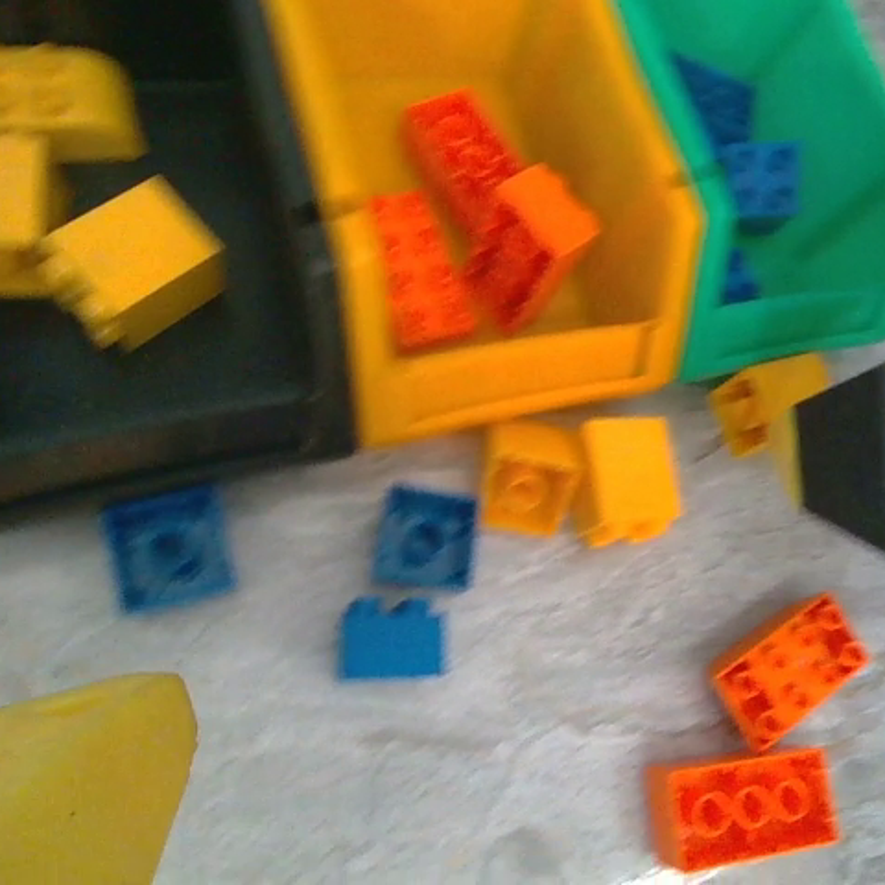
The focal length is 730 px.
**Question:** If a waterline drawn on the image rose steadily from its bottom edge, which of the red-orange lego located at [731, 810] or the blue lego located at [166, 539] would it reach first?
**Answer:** the red-orange lego

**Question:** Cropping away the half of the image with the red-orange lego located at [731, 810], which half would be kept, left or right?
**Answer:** left

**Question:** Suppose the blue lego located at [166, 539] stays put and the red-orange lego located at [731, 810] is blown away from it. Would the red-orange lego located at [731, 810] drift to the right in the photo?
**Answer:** yes

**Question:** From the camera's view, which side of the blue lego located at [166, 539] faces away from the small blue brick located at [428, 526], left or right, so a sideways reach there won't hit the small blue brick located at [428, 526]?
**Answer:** left

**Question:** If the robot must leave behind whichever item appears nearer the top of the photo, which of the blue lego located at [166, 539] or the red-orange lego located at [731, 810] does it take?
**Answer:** the red-orange lego

